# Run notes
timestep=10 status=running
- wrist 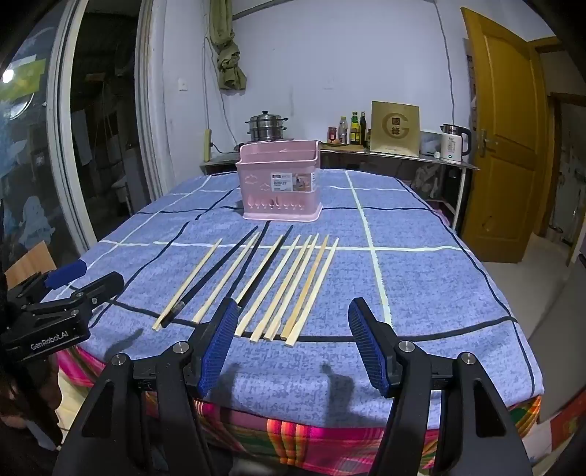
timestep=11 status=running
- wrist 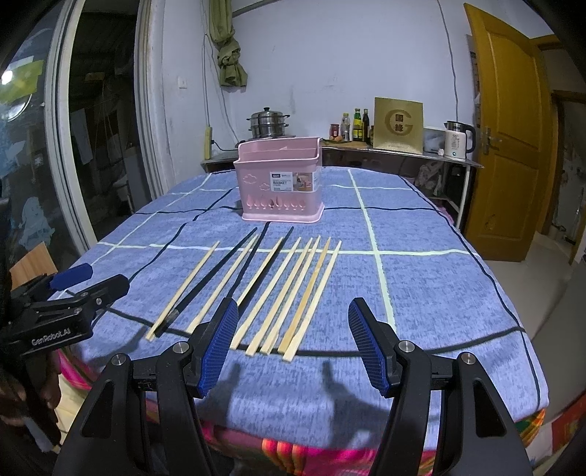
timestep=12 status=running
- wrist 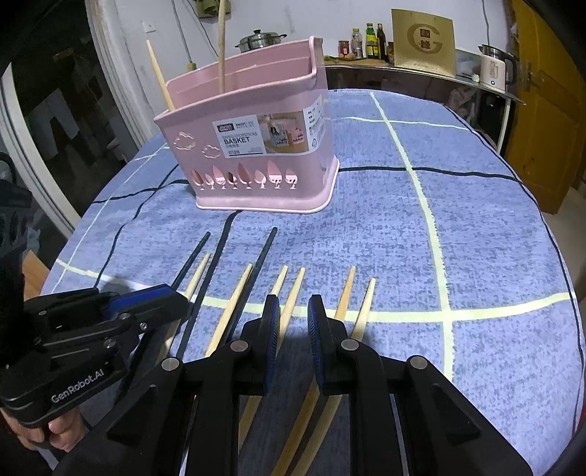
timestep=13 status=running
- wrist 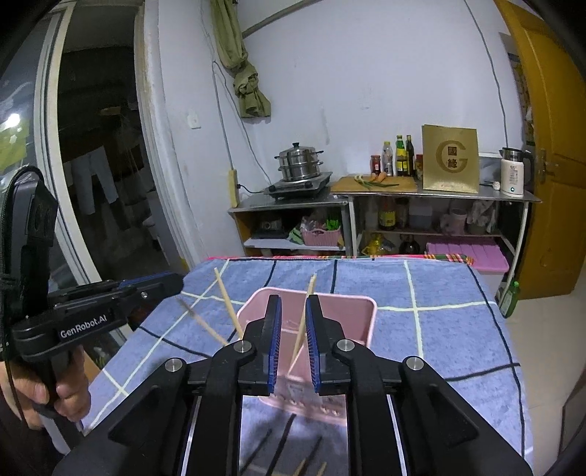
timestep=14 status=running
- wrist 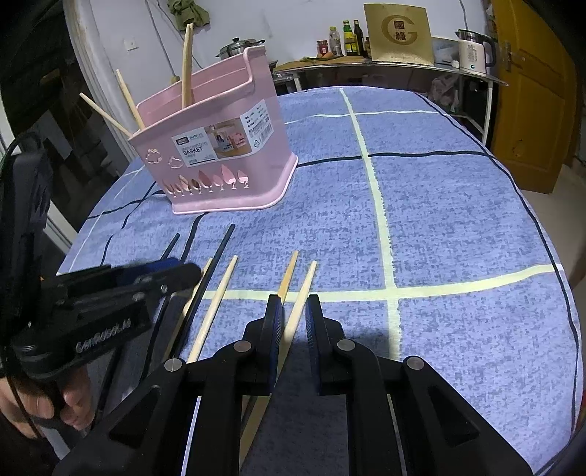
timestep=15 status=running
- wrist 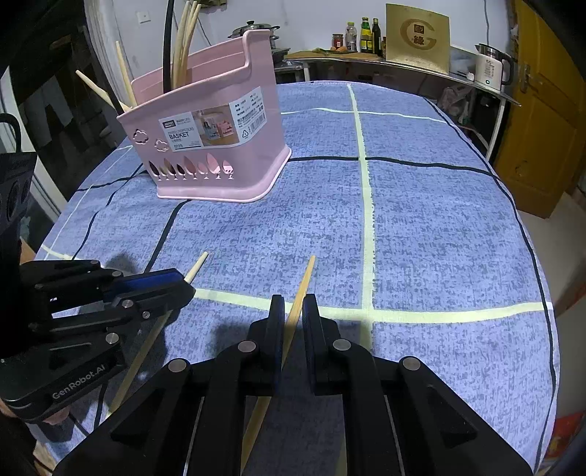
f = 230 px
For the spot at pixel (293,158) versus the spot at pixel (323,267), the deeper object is the spot at pixel (293,158).
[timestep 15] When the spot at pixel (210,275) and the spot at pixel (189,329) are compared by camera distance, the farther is the spot at pixel (210,275).
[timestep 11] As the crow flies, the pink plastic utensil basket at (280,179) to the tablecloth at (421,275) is 25.8 cm.
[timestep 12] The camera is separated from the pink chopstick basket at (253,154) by 16.2 cm.
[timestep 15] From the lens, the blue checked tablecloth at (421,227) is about 14.5 cm away.
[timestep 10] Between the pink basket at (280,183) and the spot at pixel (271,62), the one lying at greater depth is the spot at pixel (271,62).
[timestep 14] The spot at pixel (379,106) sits 31.4 cm from the camera.
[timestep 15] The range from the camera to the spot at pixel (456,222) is 14.2 cm.
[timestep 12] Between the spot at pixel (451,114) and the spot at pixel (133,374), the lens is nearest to the spot at pixel (133,374).
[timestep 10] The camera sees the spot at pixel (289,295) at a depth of 23.7 cm.
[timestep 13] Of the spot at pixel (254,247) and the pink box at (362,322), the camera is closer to the pink box at (362,322).
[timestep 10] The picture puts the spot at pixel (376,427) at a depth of 10.8 cm.
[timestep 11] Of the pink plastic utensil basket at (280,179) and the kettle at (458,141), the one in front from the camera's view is the pink plastic utensil basket.
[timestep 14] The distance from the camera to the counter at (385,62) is 69.3 cm.
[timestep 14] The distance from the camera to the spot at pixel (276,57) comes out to 109.4 cm.
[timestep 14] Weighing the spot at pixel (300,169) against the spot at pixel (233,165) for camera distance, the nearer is the spot at pixel (233,165).
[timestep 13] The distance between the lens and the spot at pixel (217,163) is 125.0 cm.
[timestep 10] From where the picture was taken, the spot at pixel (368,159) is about 151.3 cm away.
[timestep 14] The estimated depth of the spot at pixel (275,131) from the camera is 19.3 cm.
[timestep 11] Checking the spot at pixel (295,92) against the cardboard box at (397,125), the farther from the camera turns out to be the spot at pixel (295,92).
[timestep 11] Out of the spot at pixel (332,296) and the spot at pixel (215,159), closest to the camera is the spot at pixel (332,296).
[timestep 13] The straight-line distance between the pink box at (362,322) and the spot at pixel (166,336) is 40.5 cm.
